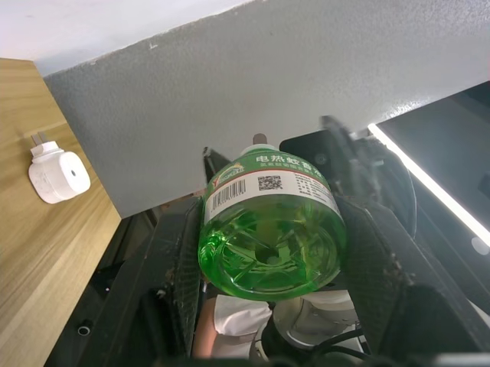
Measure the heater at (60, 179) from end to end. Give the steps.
Actual span: about 7.4 cm
Edge pixels: (42, 143), (70, 199)
Span in the image = sqrt((70 - 42)^2 + (199 - 143)^2) = 63 px
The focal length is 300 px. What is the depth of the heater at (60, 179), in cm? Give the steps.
Depth = focal length * actual span / span in the image = 300 * 7.4 / 63 = 35.2 cm
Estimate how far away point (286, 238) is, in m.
0.08
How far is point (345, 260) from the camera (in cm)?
8.7
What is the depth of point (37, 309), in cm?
28.9
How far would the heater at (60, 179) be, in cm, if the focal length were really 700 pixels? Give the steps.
Depth = focal length * actual span / span in the image = 700 * 7.4 / 63 = 82.2 cm
